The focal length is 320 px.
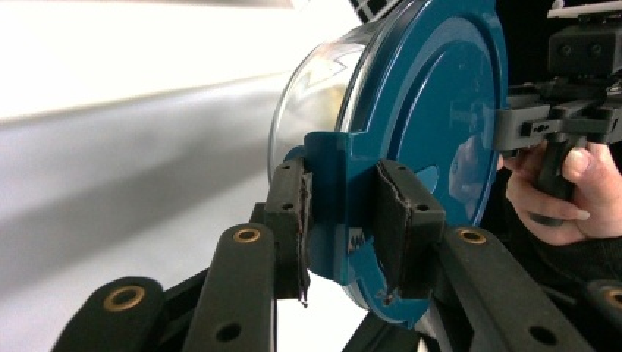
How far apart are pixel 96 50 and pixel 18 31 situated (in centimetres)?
3.8

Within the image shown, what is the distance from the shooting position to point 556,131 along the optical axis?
0.613 feet

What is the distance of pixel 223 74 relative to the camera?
0.917 ft

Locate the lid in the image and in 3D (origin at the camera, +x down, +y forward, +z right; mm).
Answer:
(432, 110), at (-29, 144, 56)

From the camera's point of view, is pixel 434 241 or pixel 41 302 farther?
pixel 41 302

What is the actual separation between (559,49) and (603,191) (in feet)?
0.349

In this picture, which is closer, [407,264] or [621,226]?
[407,264]

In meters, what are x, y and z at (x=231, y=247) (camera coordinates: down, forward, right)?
(0.015, 0.065, -0.016)

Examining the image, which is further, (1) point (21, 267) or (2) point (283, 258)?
(1) point (21, 267)

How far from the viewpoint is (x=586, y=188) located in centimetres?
22.1

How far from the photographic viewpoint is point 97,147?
20.4cm

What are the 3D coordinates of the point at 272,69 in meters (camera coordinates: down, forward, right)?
(-0.108, 0.324, -0.038)

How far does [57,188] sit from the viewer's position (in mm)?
182

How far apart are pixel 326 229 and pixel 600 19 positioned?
0.255 meters

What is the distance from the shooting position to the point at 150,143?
0.749 feet

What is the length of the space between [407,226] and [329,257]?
0.035 meters

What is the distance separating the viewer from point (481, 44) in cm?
17.6

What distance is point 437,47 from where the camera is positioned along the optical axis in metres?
0.135
